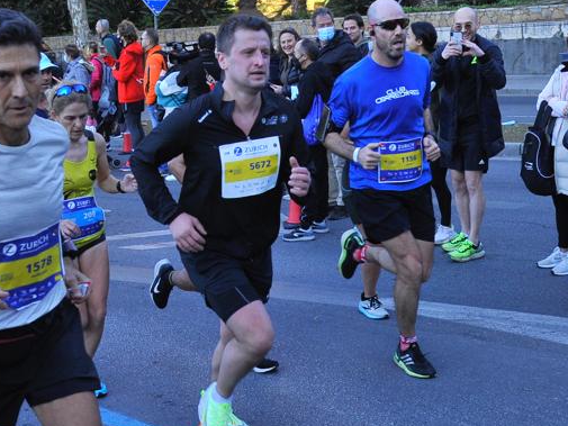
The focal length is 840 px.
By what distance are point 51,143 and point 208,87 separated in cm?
814

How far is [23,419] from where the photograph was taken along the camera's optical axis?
179 inches

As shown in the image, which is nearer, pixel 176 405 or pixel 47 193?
pixel 47 193

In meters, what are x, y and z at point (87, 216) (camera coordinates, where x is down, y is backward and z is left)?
(0.02, -4.61, 1.09)

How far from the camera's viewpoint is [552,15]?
2390 cm

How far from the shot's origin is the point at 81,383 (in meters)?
2.69

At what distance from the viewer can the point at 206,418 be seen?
4039 mm

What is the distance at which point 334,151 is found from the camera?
4.97m

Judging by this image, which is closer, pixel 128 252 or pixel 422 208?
pixel 422 208

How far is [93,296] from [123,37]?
32.2 feet

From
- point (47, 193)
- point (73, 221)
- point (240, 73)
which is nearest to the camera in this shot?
point (47, 193)

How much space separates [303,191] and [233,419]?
1.19 metres

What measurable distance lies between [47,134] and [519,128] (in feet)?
40.0

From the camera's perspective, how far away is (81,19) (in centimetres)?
2613

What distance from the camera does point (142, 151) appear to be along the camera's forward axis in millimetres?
3933

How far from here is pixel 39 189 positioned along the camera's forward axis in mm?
2713

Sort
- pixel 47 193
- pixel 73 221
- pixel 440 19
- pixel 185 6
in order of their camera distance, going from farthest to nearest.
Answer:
pixel 185 6 → pixel 440 19 → pixel 73 221 → pixel 47 193

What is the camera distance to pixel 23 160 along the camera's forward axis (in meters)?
2.67

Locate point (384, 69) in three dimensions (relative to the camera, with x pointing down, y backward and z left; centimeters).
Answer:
(-83, -483, -58)

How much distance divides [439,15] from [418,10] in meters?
0.90

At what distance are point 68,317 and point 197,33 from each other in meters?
28.4

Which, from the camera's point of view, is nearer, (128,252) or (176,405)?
(176,405)

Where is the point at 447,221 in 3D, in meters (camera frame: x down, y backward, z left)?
(0.08, -7.65, -1.48)
